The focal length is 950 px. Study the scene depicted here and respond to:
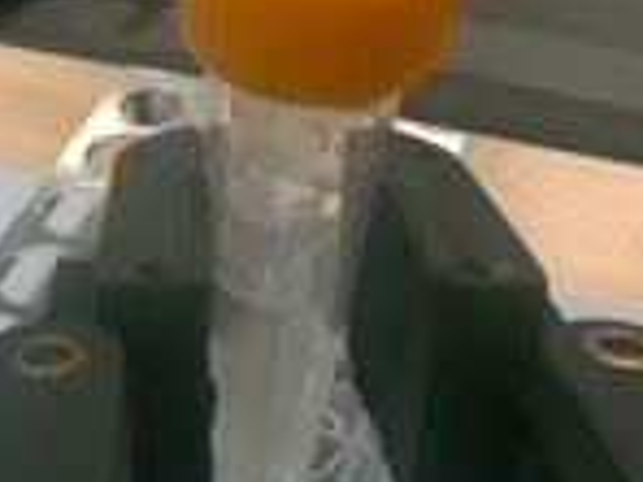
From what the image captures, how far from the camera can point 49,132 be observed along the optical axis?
0.397m

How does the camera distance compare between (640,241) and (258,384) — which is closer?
(258,384)

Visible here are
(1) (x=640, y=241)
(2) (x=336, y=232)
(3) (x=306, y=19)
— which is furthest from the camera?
(1) (x=640, y=241)

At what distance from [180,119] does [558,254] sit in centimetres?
16.9

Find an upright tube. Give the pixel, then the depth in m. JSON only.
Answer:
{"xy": [293, 136], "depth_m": 0.068}

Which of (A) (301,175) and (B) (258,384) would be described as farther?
(B) (258,384)

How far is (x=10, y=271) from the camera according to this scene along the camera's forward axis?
0.712 ft

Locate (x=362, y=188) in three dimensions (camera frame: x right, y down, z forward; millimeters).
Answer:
(3, -4, 77)

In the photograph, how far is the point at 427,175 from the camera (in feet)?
0.298

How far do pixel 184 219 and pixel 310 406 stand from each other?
31mm

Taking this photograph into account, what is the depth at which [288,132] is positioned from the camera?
68mm

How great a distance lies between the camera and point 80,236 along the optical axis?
22.6cm

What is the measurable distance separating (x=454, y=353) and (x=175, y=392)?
2.3cm

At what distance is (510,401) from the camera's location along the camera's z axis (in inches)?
3.16

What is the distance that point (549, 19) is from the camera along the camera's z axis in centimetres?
172.9

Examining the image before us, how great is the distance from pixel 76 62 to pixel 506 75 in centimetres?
124.7

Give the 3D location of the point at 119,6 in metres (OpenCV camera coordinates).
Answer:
(-0.370, -0.428, 1.681)

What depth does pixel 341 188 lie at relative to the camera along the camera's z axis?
0.074 metres
